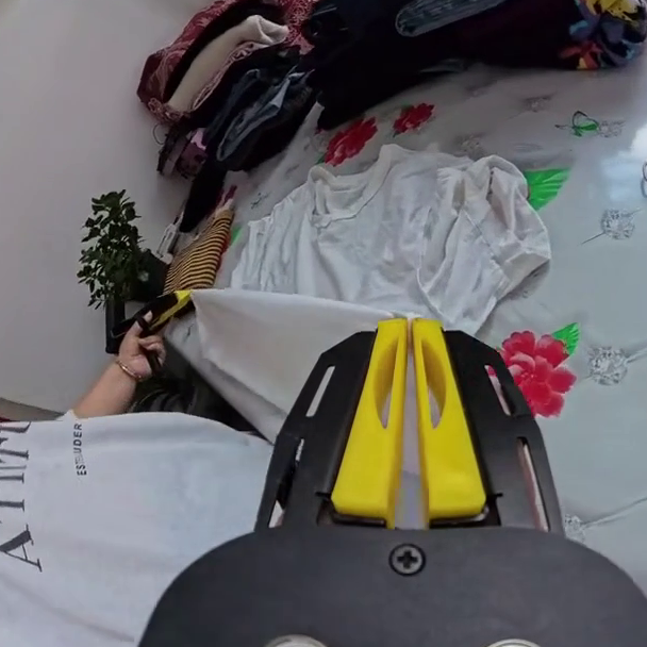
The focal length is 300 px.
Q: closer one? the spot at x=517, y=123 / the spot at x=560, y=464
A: The spot at x=560, y=464.
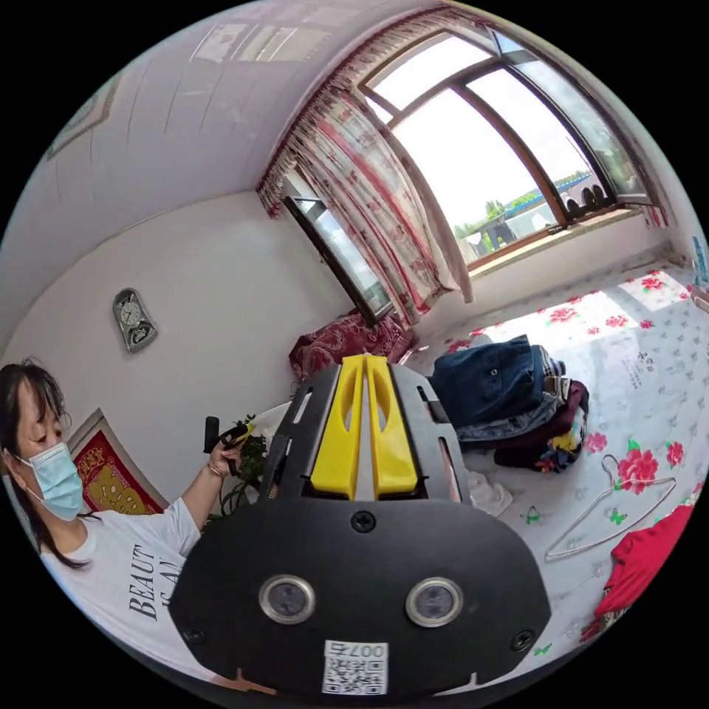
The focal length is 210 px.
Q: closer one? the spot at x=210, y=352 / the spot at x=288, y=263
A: The spot at x=210, y=352.
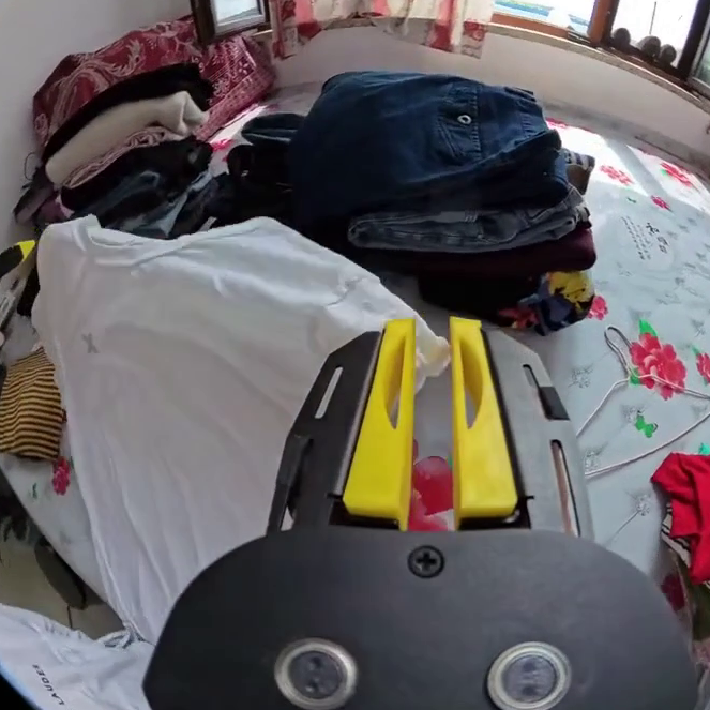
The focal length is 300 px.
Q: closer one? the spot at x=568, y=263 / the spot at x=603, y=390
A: The spot at x=568, y=263.
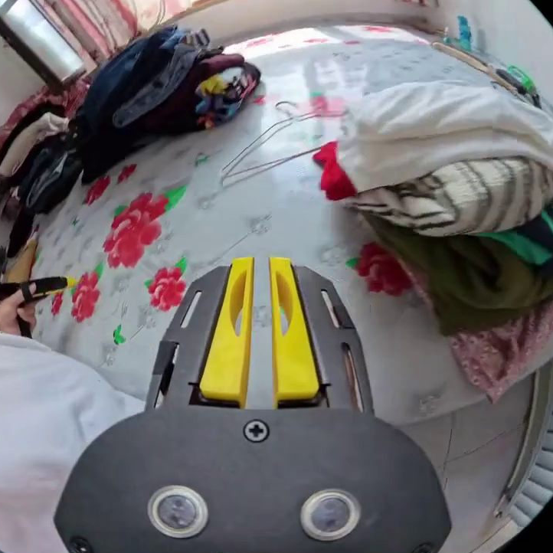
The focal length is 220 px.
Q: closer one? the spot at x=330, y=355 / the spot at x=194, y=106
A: The spot at x=330, y=355.
